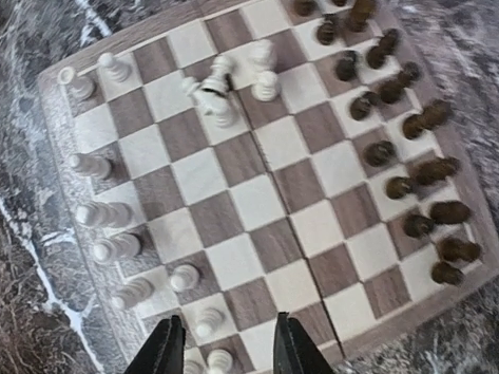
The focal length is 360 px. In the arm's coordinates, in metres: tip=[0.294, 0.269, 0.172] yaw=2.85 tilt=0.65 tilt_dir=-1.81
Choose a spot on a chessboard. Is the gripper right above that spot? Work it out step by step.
Chessboard: at (271, 202)
Spot straight below the gripper: (238, 272)
Gap right in the image ≈ 0.021 m
Gap up in the image ≈ 0.045 m
Image right, in the arm's axes = (cos(yaw), sin(yaw)) = (cos(2.85), sin(2.85)) = (-0.958, 0.287)
Image up, in the arm's axes = (-sin(yaw), cos(yaw)) = (-0.287, -0.958)
Move = gap right × image right + gap up × image up = 0.021 × (-0.958, 0.287) + 0.045 × (-0.287, -0.958) = (-0.033, -0.037) m
New position = tip + move = (0.294, 0.269) + (-0.033, -0.037) = (0.261, 0.232) m
Distance to move = √((-0.033)² + (-0.037)²) = 0.050 m
Lined up (within 0.02 m)? 0.050 ≥ 0.02, so no
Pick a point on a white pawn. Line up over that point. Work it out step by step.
White pawn: at (81, 86)
Spot straight below the gripper: (238, 272)
Gap right in the image ≈ -0.112 m
Gap up in the image ≈ 0.127 m
Image right, in the arm's axes = (cos(yaw), sin(yaw)) = (cos(2.85), sin(2.85)) = (-0.958, 0.287)
Image up, in the arm's axes = (-sin(yaw), cos(yaw)) = (-0.287, -0.958)
Move = gap right × image right + gap up × image up = -0.112 × (-0.958, 0.287) + 0.127 × (-0.287, -0.958) = (0.071, -0.154) m
New position = tip + move = (0.294, 0.269) + (0.071, -0.154) = (0.365, 0.115) m
Distance to move = √(0.071² + (-0.154)²) = 0.170 m
Lined up already (within 0.02 m)? 0.170 ≥ 0.02, so no
